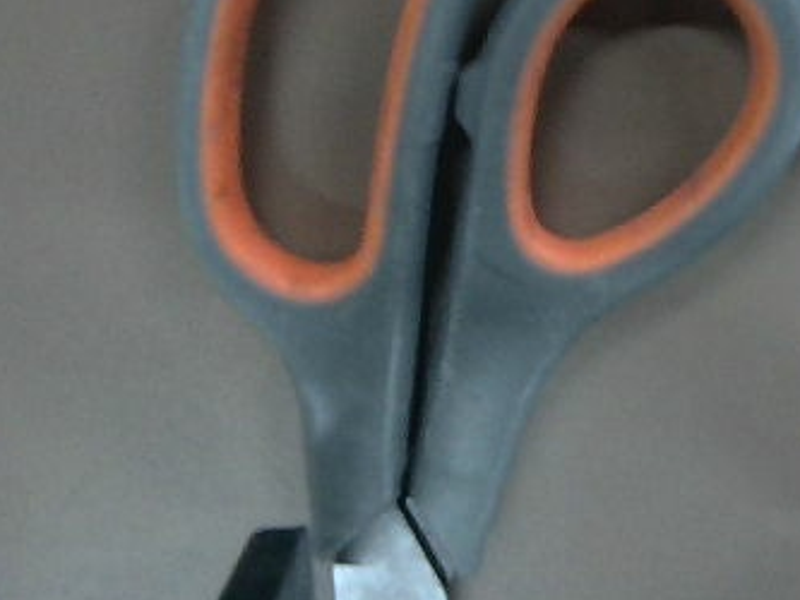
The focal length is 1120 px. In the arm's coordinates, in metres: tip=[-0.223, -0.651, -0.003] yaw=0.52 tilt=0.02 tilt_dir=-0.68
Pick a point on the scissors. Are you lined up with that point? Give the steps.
Scissors: at (407, 478)
Where the gripper would land: (614, 554)
Error right in the image: about -0.029 m
Error up in the image: about 0.014 m
Image right, in the arm's axes = (cos(yaw), sin(yaw)) = (cos(0.52), sin(0.52)) = (0.868, 0.497)
Image up, in the arm's axes = (-sin(yaw), cos(yaw)) = (-0.497, 0.868)
Move = error right * image right + error up * image up = -0.029 * (0.868, 0.497) + 0.014 * (-0.497, 0.868) = (-0.032, -0.002) m
Goal = tip + move = (-0.223, -0.651) + (-0.032, -0.002) = (-0.255, -0.653) m
Distance to move = sqrt((-0.032)^2 + (-0.002)^2) = 0.032 m
Lined up (within 0.02 m)? 0.032 >= 0.02, so no
